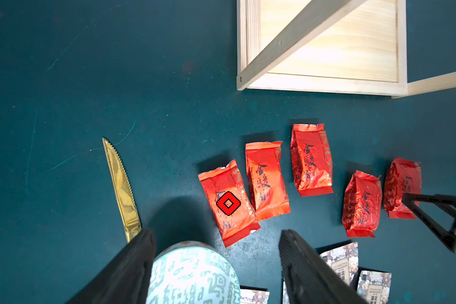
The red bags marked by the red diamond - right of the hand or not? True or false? True.
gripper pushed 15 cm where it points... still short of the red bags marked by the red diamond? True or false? False.
